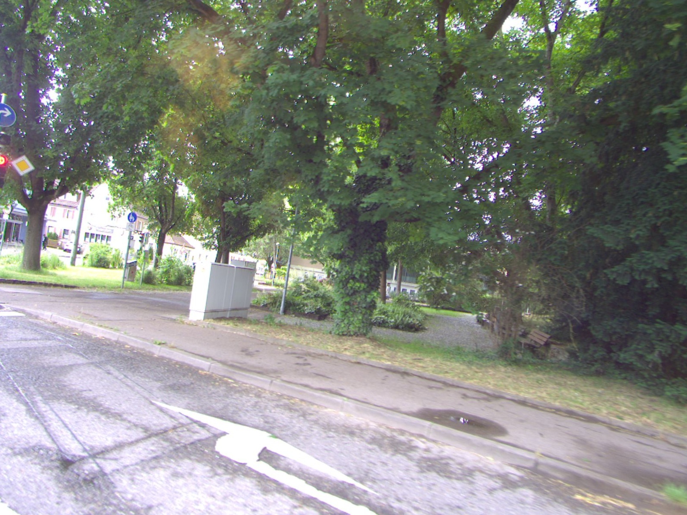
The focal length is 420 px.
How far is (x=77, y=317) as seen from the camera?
7665 mm

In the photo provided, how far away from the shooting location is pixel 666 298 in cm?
787

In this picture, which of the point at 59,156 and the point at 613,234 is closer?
the point at 613,234

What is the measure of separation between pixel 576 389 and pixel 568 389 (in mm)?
160

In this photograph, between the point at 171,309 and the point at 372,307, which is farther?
the point at 171,309

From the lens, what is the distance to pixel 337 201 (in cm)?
759

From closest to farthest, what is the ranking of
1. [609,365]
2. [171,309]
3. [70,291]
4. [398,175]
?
[398,175] < [609,365] < [171,309] < [70,291]

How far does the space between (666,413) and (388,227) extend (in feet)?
19.4

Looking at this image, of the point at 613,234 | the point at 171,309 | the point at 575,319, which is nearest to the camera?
the point at 613,234

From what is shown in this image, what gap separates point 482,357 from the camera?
9.67m

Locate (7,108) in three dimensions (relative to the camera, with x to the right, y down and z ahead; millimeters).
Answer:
(-9078, -3865, 11186)

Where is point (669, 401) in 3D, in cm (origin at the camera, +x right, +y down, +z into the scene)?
(534, 227, 711)

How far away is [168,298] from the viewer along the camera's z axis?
15.3m

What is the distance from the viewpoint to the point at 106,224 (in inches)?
2276

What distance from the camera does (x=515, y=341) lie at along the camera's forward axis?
920cm

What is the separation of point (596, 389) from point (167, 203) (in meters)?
30.4

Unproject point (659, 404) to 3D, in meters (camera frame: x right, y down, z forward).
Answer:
(5.11, 2.28, 7.01)

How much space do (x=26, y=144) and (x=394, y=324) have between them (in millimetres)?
15286

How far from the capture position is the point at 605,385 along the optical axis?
8204 mm

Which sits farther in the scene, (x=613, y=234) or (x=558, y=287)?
(x=558, y=287)

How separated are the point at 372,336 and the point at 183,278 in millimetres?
15400

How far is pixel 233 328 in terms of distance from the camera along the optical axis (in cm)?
838

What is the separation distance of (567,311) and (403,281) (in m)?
60.6
